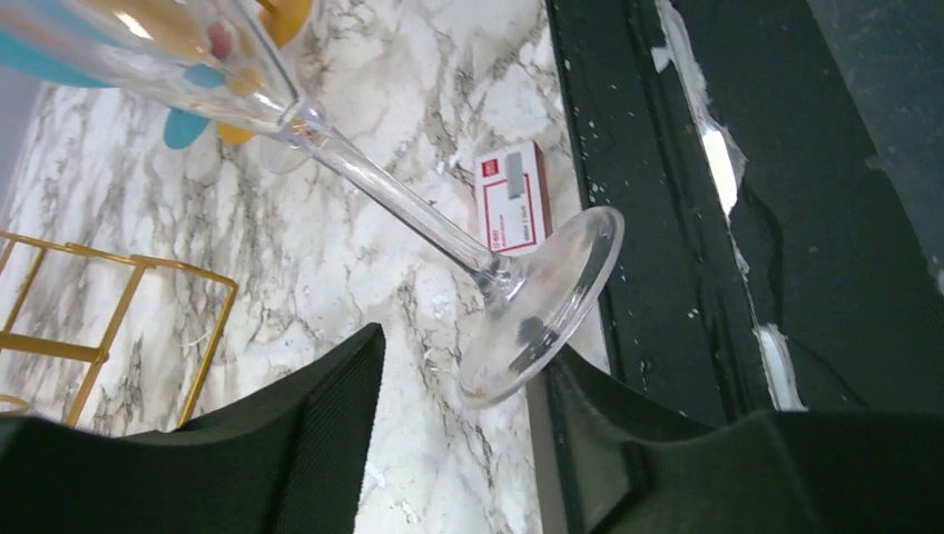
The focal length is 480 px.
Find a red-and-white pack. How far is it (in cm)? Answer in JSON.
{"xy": [512, 200], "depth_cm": 26.1}
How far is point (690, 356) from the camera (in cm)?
21.4
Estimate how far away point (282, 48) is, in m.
0.434
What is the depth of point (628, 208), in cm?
24.7
